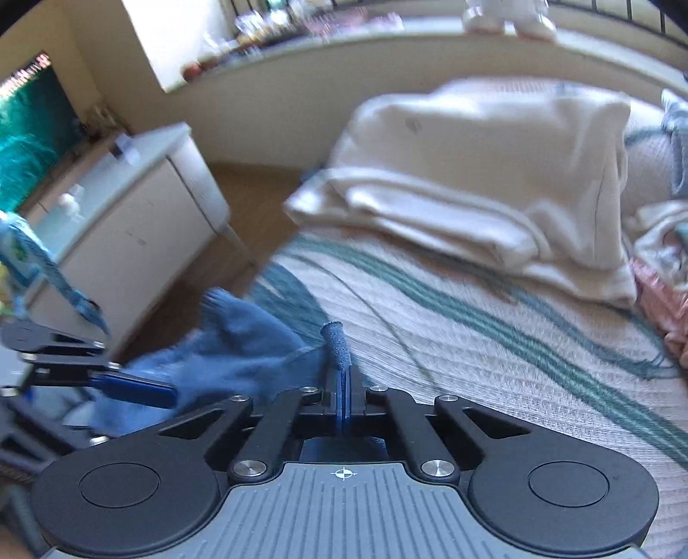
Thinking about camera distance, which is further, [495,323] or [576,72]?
[576,72]

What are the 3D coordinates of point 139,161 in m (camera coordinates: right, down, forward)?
(-0.449, -0.296, 0.546)

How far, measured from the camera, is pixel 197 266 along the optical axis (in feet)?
3.209

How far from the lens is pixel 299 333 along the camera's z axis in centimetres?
22.7

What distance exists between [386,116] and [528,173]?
0.552 ft

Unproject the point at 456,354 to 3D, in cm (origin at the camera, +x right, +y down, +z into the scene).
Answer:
(7.2, 3.7, 19.7)

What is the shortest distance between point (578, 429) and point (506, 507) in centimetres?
16.9

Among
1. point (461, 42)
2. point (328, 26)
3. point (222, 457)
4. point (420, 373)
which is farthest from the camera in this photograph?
point (328, 26)

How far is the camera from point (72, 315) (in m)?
0.449

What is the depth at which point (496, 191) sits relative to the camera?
247 millimetres

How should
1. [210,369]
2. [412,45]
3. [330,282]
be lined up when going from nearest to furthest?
1. [210,369]
2. [330,282]
3. [412,45]

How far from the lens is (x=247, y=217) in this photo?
3.552ft

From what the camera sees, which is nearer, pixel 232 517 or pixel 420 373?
pixel 232 517

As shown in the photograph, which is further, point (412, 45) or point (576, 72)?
point (412, 45)

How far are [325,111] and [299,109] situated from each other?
0.315ft

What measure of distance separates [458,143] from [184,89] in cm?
128.4

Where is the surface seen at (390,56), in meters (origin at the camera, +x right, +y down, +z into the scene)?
(0.097, -0.535, 0.561)

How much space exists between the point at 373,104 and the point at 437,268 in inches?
8.83

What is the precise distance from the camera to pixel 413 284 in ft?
0.778

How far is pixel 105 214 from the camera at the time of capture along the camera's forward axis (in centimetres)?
46.2

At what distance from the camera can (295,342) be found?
21.8cm

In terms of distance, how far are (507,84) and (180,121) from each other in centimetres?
139.5

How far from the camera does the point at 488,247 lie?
0.227 meters
